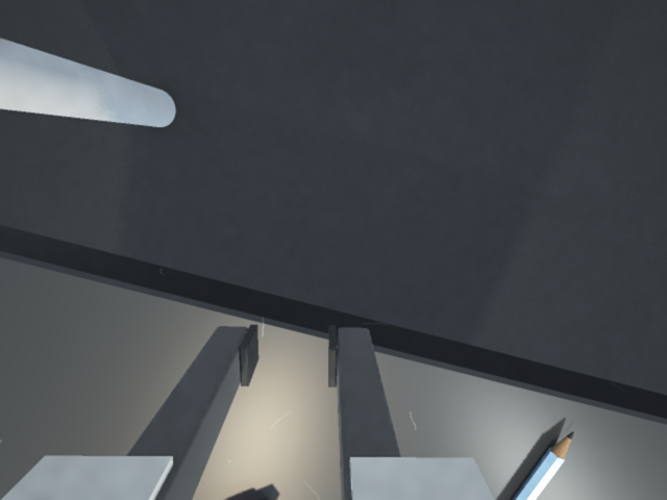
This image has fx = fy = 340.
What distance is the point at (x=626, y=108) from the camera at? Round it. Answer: 84 cm
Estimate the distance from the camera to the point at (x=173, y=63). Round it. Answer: 83 cm
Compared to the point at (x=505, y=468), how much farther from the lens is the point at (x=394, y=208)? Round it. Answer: 74 cm
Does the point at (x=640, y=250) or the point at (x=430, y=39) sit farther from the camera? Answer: The point at (x=640, y=250)
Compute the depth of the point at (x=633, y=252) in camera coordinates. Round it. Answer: 94 cm
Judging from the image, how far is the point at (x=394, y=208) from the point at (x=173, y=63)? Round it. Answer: 66 cm
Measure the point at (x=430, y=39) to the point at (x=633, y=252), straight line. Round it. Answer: 79 cm
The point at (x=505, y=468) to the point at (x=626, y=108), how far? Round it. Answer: 102 cm
